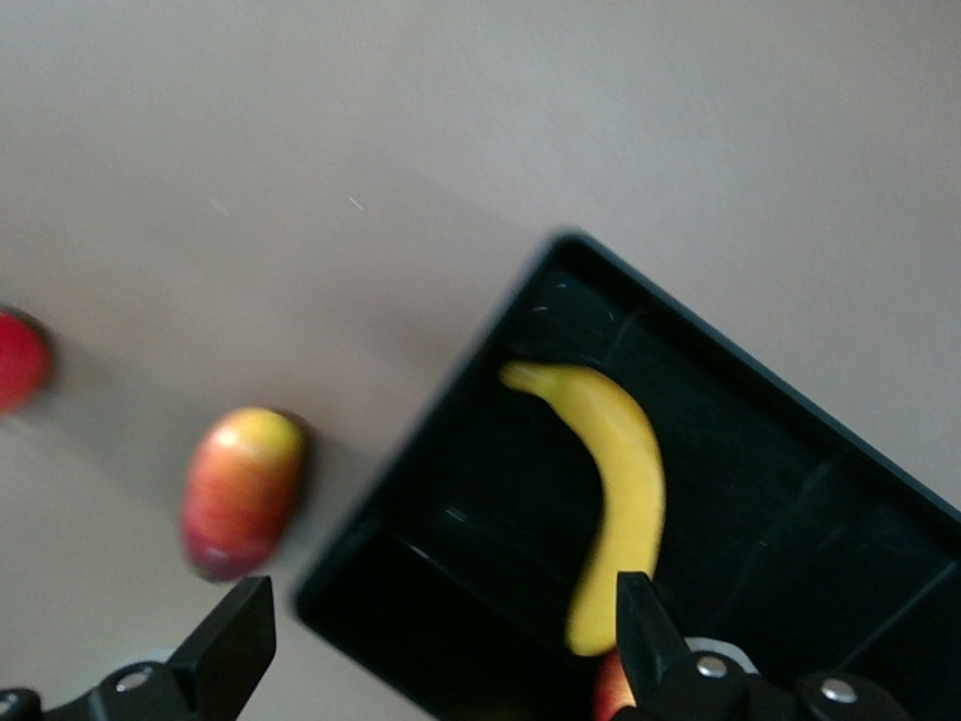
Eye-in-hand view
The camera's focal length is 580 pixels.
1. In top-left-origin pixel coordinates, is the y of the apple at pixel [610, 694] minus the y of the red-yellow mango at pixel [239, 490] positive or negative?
positive
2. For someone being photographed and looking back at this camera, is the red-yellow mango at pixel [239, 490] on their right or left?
right
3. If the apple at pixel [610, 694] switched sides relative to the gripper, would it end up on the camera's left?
yes
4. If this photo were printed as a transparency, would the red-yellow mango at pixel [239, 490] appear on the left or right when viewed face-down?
right
